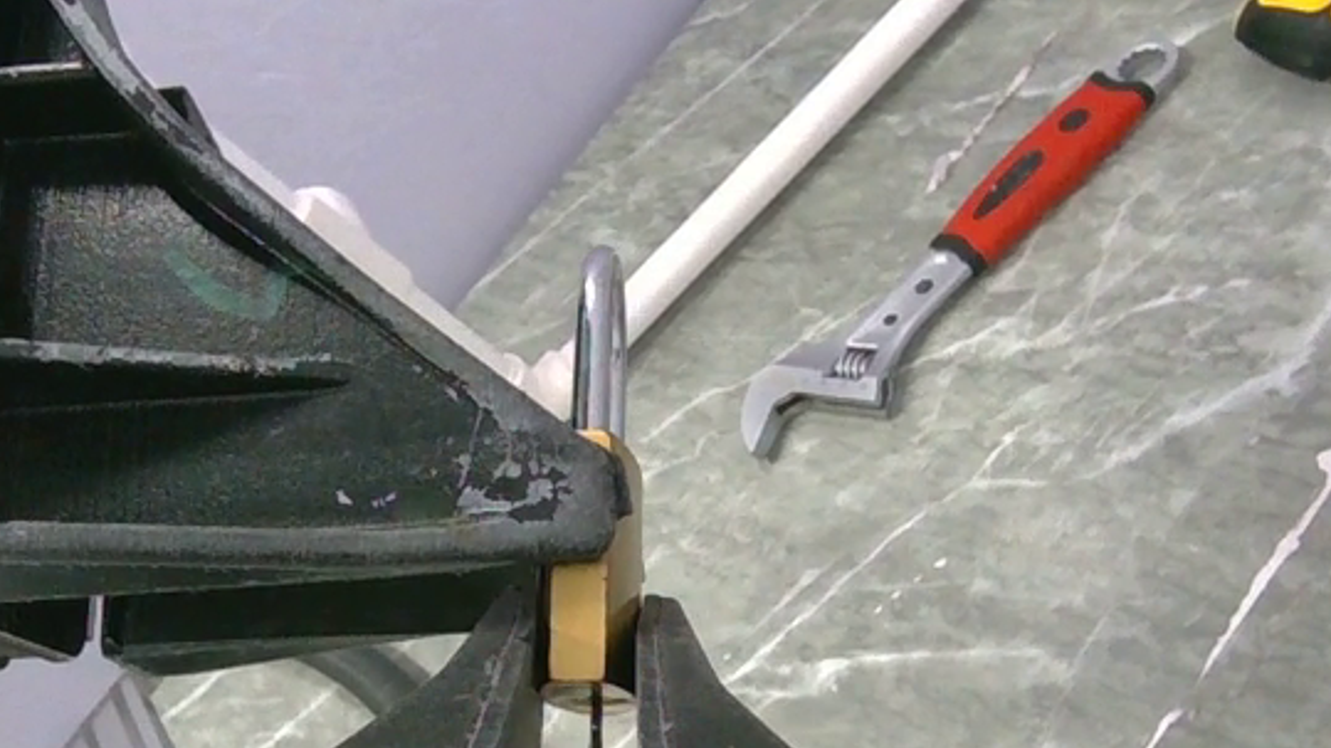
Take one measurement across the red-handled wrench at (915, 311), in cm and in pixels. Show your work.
Actual size ≈ 24.3 cm
Opposite edges: (757, 453), (1175, 79)
Size in pixels = √((1175 − 757)² + (453 − 79)²) = 561 px
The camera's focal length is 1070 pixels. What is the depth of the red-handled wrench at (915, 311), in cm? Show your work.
Depth = focal length × actual size / size in pixels = 1070 × 24.3 / 561 = 46.3 cm
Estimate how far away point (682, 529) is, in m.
0.496
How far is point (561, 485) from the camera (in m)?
0.125
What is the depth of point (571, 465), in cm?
12.6
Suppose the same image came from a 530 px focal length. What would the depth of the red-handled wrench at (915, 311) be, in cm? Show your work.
Depth = focal length × actual size / size in pixels = 530 × 24.3 / 561 = 23.0 cm
